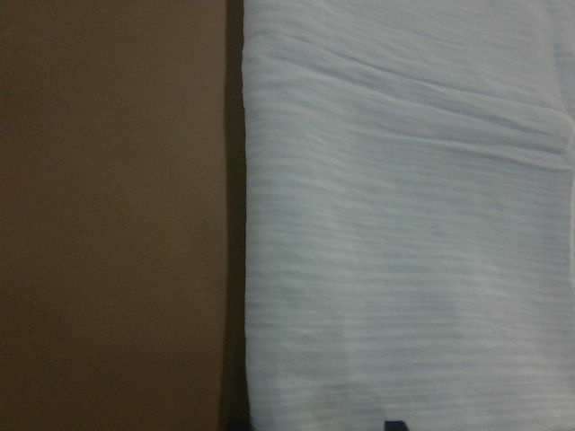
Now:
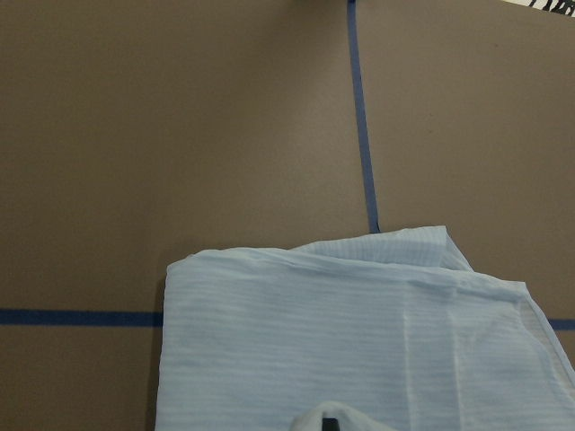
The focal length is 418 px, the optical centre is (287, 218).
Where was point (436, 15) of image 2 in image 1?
out of view
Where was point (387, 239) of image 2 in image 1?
out of view
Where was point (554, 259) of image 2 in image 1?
out of view
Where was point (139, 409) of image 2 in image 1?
out of view
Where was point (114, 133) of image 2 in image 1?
out of view
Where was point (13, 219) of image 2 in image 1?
out of view
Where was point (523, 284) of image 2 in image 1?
out of view
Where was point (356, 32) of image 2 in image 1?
out of view
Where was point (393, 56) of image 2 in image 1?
out of view
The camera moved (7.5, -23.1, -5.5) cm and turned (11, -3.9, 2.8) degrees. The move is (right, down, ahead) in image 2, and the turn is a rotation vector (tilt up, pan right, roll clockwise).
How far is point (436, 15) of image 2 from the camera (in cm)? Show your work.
Match in image 1: out of view, so can't triangulate
Estimated depth ≈ 48.2 cm
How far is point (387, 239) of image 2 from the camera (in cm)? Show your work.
Match in image 1: out of view, so can't triangulate
Estimated depth ≈ 35.0 cm
